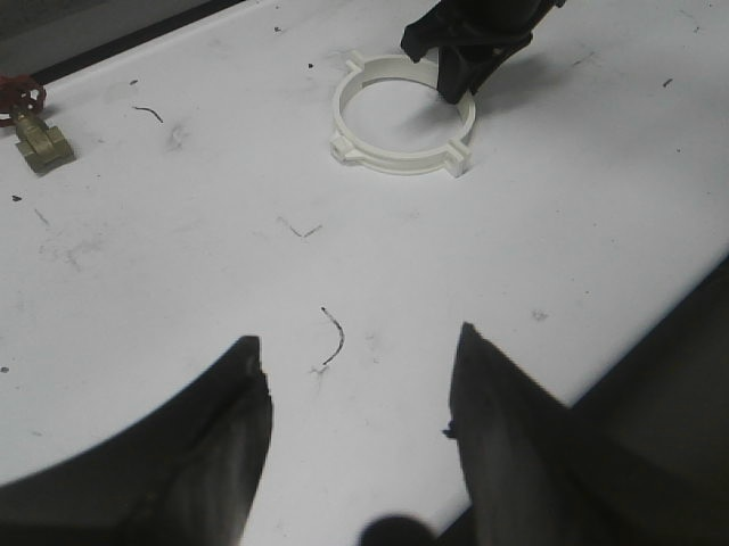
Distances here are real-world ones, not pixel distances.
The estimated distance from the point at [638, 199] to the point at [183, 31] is 44 cm.
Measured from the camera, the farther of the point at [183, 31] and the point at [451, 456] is the point at [183, 31].
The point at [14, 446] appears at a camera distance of 33 cm.
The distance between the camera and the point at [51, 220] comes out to 43 cm.
